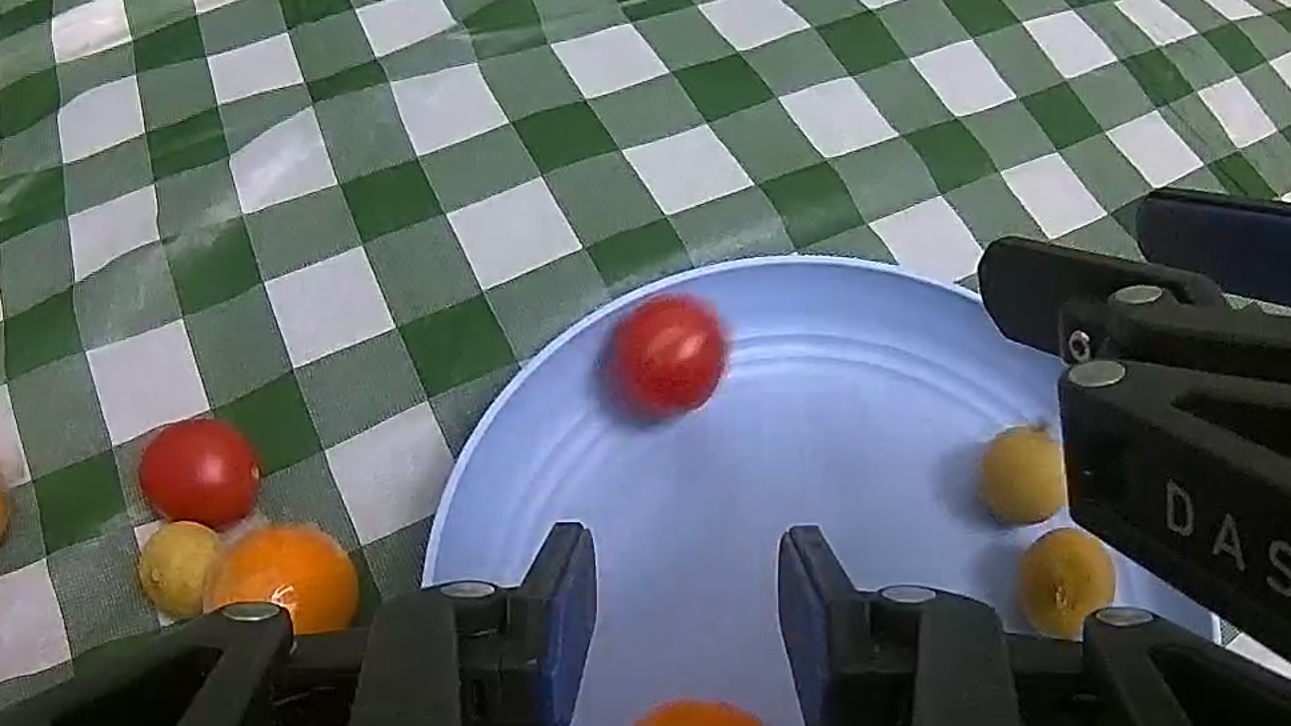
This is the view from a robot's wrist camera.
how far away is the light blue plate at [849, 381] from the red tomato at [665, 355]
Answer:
approx. 2.3 in
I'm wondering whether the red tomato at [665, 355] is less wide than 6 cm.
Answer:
yes
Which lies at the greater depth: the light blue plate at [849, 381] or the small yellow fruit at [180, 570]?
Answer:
the light blue plate
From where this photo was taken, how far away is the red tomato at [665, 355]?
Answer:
approx. 10.0 in
